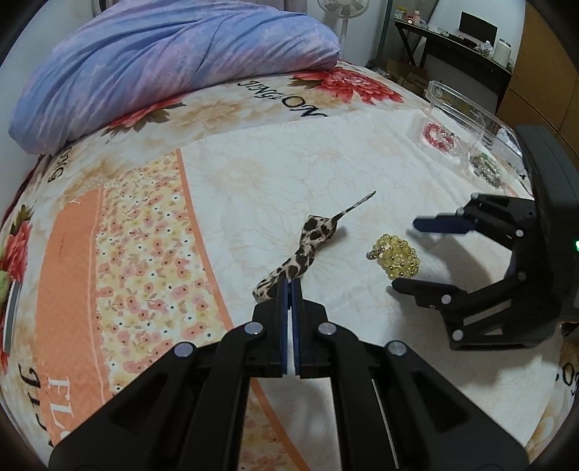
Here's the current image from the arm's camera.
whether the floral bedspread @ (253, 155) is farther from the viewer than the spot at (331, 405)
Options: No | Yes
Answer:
Yes
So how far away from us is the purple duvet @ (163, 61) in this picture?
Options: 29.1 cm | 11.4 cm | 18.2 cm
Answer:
29.1 cm
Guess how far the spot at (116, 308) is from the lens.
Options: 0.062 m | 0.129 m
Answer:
0.129 m
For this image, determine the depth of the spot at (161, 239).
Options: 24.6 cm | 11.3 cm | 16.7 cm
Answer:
16.7 cm
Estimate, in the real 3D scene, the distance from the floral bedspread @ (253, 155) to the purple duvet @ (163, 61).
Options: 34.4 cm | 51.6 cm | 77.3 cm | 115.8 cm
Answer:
34.4 cm
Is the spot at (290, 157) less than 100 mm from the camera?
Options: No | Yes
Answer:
No
